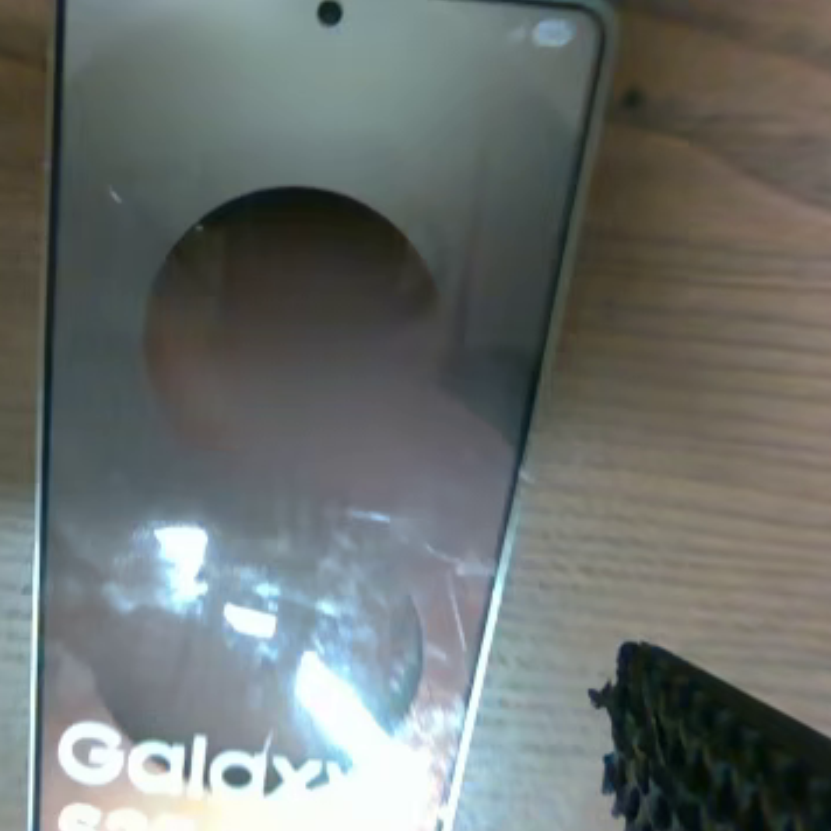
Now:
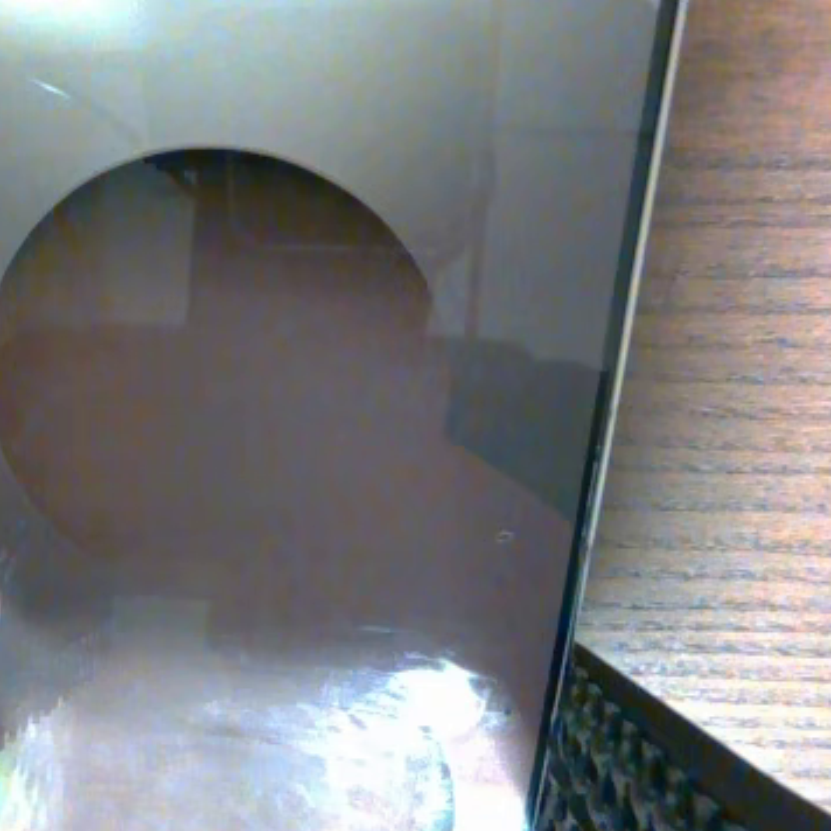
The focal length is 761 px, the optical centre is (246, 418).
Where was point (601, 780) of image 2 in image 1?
on the gripper
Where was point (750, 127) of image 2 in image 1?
[632, 216]
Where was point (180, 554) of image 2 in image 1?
[244, 452]
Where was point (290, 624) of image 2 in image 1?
[312, 510]
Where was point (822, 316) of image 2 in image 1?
[673, 341]
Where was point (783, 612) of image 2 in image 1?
[645, 548]
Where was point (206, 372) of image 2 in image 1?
[279, 329]
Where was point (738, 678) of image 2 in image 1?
[613, 596]
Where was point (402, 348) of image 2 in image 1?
[405, 326]
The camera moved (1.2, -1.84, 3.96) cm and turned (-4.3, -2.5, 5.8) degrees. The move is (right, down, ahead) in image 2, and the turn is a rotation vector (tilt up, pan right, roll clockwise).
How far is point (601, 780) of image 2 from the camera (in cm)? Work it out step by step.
Same point in image 1: it moves with the camera, so can't triangulate
Depth by eye ≈ 7.1 cm
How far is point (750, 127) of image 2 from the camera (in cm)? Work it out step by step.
Same point in image 1: (632, 216)
Lens distortion: small
With the camera's turn undone = (632, 216) rotated by (4.3, 2.5, -5.8) degrees = (659, 106)
Parallax in x = 659 − 750 = -91 px
Pixels from centre = 659 − 246 = 413 px
Depth = (focal length × move right − pixels from centre × move ahead) ÷ parallax = (761 × 1.2 − 413 × 3.96) ÷ (-91) = (913.2 − 1635.48) ÷ (-91) = -722.28 ÷ (-91) = 7.9 cm
